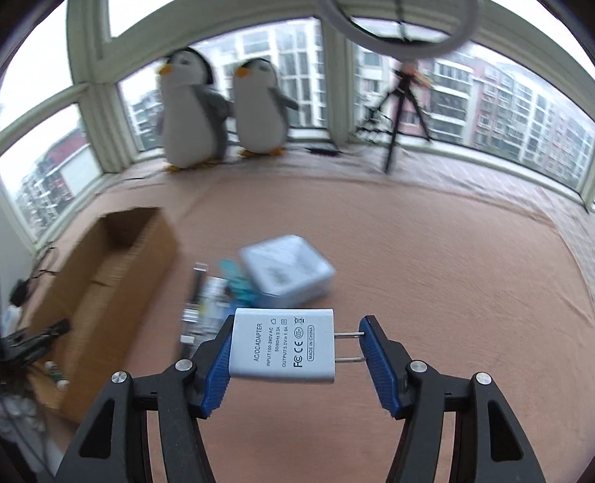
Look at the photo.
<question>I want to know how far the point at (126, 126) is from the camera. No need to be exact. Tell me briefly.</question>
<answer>Close to 56 centimeters.</answer>
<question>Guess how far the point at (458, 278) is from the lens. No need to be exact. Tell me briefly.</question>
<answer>Around 21 centimeters.</answer>
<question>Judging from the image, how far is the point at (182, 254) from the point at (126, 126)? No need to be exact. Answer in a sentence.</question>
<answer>The distance is about 65 centimeters.</answer>
